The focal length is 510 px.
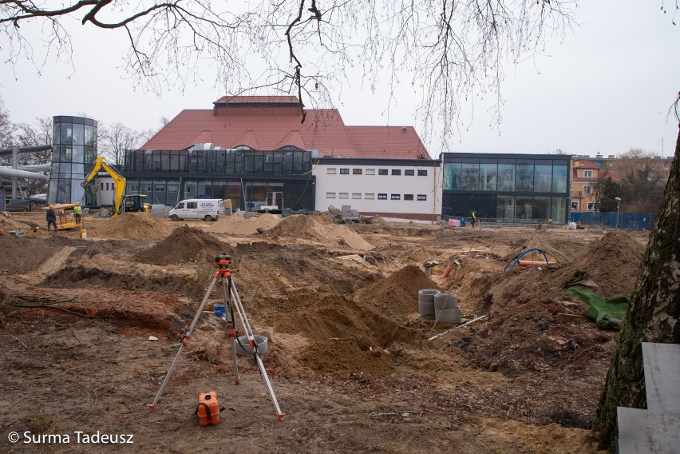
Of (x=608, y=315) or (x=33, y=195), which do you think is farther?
(x=33, y=195)

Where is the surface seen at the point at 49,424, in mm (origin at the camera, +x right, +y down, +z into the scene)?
(-2594, 1761, 4508)

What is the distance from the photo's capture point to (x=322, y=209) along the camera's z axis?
49656mm

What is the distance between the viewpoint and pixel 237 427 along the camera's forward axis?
4602mm

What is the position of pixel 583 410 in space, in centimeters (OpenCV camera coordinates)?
(249, 187, 517)

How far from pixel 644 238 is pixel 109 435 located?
115ft

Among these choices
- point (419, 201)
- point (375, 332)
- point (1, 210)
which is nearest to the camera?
point (375, 332)

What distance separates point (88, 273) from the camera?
526 inches

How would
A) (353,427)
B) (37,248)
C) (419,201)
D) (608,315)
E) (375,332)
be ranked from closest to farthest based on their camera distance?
1. (353,427)
2. (608,315)
3. (375,332)
4. (37,248)
5. (419,201)

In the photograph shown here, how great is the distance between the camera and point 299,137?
53781 mm

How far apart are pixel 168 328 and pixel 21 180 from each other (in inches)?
2463

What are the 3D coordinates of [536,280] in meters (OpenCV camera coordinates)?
(4.16, 1.14, 10.68)

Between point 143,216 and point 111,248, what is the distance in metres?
9.50

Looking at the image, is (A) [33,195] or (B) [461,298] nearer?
(B) [461,298]

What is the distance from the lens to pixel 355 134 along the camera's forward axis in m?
57.3

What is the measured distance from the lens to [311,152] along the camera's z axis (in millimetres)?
45875

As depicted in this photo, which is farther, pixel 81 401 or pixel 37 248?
pixel 37 248

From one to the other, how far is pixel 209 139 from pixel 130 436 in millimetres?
53466

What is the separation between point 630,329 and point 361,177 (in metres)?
45.7

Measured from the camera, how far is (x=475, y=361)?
25.3 ft

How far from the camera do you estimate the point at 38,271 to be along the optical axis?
1454 cm

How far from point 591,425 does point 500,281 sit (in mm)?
8092

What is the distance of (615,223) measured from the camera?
46344mm
